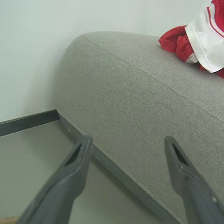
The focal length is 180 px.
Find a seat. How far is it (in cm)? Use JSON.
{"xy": [185, 105], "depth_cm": 32.1}
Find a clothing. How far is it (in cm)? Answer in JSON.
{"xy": [221, 31], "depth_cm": 34.1}
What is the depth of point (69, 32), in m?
0.478
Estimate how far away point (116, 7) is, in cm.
53.6
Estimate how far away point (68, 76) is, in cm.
44.1
